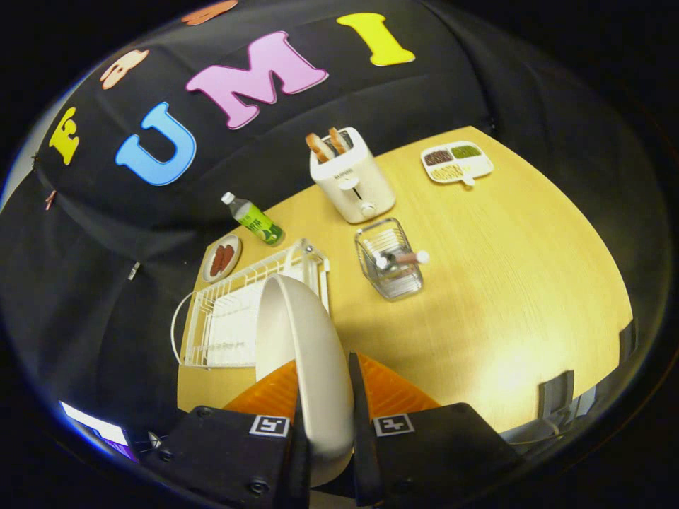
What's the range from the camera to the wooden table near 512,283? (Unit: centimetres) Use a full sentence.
From the lens, the wooden table near 512,283 is about 26.0cm away.
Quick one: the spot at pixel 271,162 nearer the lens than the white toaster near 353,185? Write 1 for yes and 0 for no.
0
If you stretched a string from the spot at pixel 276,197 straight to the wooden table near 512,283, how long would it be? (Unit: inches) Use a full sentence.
The real-world distance between the spot at pixel 276,197 and the wooden table near 512,283 is approximately 29.6in.
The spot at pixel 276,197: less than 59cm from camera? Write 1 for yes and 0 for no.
0
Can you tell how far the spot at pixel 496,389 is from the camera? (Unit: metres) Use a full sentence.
From the viewpoint of this photo, the spot at pixel 496,389 is 0.189m away.
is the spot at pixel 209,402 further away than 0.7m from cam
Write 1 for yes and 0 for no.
0
